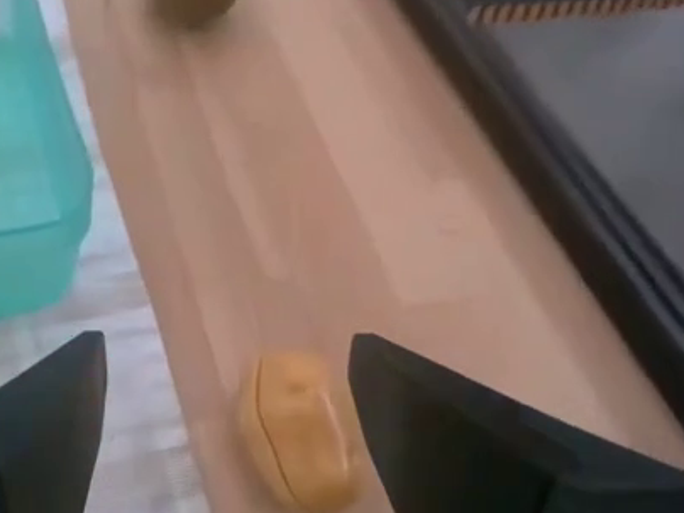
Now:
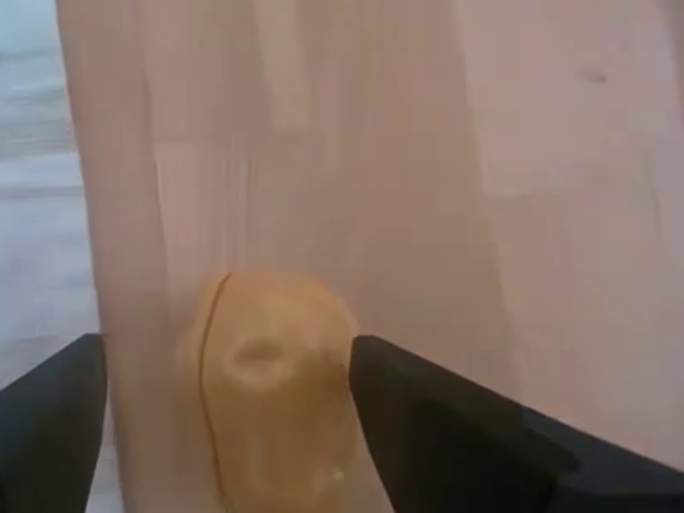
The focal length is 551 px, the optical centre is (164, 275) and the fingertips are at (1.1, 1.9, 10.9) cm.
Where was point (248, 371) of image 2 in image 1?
[293, 400]
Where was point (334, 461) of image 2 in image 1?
[350, 452]
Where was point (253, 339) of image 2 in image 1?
[290, 383]
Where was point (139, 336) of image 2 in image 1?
[207, 414]
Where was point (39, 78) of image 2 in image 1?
[122, 267]
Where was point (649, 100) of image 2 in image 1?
[482, 243]
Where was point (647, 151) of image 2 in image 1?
[492, 271]
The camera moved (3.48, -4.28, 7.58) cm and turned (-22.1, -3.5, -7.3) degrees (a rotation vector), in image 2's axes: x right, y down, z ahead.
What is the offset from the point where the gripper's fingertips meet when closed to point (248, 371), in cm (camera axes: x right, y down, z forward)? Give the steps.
Match in image 1: (293, 400)
Lens distortion: small
With the camera's turn undone = (293, 400) rotated by (22.1, 3.5, 7.3) degrees = (323, 203)
Parallax in y = 203 - 371 = -168 px
Pixels from centre = 203 - 275 = -72 px
Depth = (focal length * move down - pixels from centre * move ahead) / parallax = (551 * (-4.28) - (-72) * 7.58) / (-168) = (-2358.28 - (-545.76)) / (-168) = -1812.52 / (-168) = 10.8 cm
Right of the camera = (x - centre x) * depth / focal length = (248 - 164) * 10.8 / 551 = 1.6 cm
Down from the camera = (y - centre y) * depth / focal length = (371 - 275) * 10.8 / 551 = 1.9 cm
From the fingertips = (right, down, depth) - fingertips = (1.6, 1.9, 10.8) - (1.1, 1.9, 10.9) = (0.5, 0.0, -0.1) cm
Would the fingertips close on that exact spot? yes
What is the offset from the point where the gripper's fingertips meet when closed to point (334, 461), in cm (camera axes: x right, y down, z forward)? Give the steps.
Match in image 1: (350, 452)
Lens distortion: small
With the camera's turn undone = (350, 452) rotated by (22.1, 3.5, 7.3) degrees = (367, 259)
Parallax in y = 259 - 461 = -202 px
Pixels from centre = 259 - 275 = -16 px
Depth = (focal length * move down - pixels from centre * move ahead) / parallax = (551 * (-4.28) - (-16) * 7.58) / (-202) = (-2358.28 - (-121.28)) / (-202) = -2237 / (-202) = 11.1 cm
Right of the camera = (x - centre x) * depth / focal length = (334 - 164) * 11.1 / 551 = 3.4 cm
Down from the camera = (y - centre y) * depth / focal length = (461 - 275) * 11.1 / 551 = 3.7 cm
From the fingertips = (right, down, depth) - fingertips = (3.4, 3.7, 11.1) - (1.1, 1.9, 10.9) = (2.3, 1.8, 0.2) cm
Would the fingertips close on that exact spot? no
